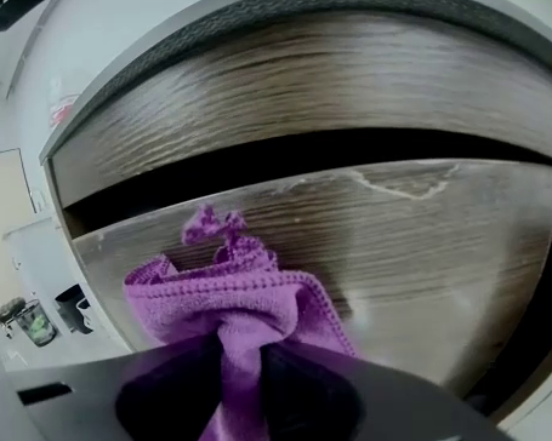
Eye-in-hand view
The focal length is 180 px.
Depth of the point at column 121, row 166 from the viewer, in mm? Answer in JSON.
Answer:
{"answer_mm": 80}
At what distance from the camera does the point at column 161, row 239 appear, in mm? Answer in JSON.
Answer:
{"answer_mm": 91}
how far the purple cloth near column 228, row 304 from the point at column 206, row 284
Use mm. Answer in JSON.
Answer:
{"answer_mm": 15}
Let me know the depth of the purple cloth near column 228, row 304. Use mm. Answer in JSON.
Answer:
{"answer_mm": 83}
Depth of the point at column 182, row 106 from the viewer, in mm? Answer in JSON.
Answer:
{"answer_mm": 67}
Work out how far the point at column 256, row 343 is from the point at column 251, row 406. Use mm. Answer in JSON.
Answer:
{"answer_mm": 41}
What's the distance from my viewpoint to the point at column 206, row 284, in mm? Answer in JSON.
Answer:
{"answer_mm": 82}
